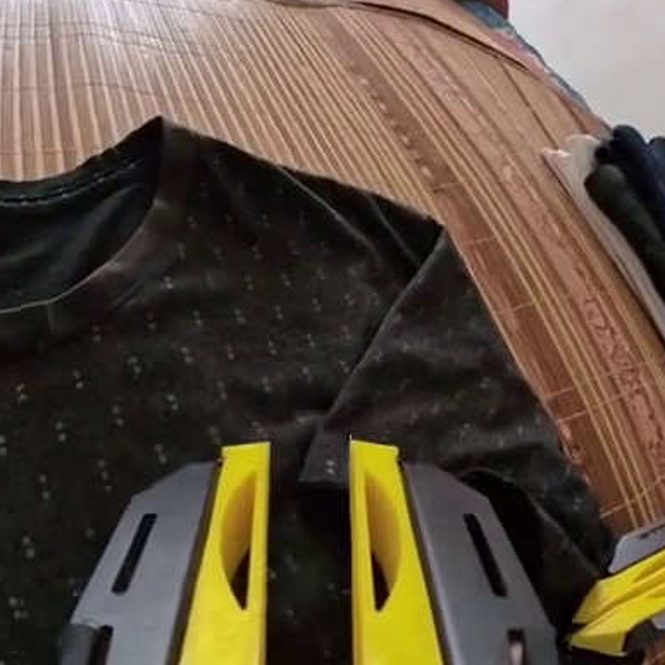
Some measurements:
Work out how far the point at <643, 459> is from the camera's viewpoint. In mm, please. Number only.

334

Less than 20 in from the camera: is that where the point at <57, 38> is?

Yes

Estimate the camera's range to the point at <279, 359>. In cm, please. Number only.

22.6

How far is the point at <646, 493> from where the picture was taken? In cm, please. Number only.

31.8

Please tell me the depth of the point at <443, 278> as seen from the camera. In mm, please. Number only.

294

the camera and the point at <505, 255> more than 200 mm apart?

Yes

